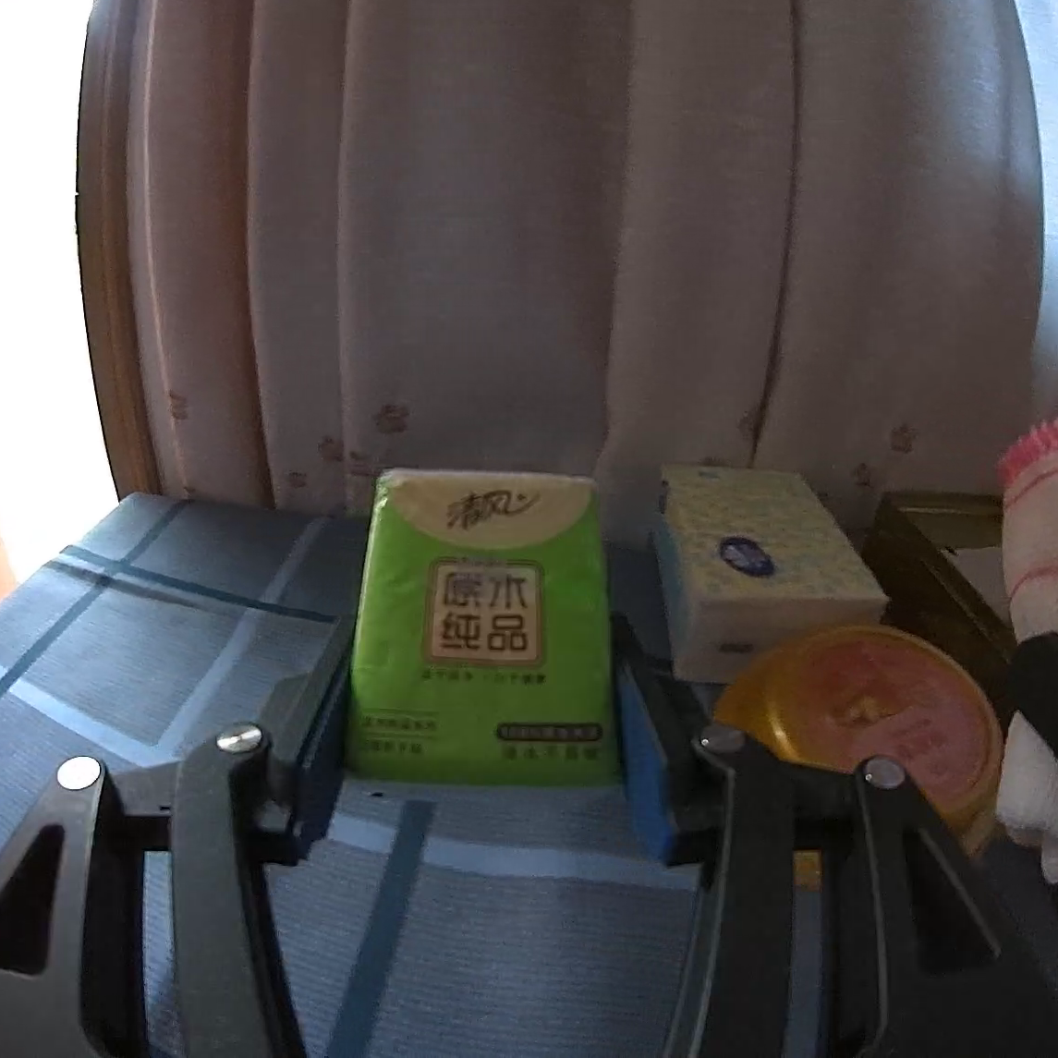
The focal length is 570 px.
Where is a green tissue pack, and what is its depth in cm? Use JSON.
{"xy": [480, 675], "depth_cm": 9.8}
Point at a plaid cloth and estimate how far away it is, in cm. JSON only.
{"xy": [449, 918], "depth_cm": 13.3}
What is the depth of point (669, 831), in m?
0.07
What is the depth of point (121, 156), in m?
0.30
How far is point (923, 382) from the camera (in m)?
0.26
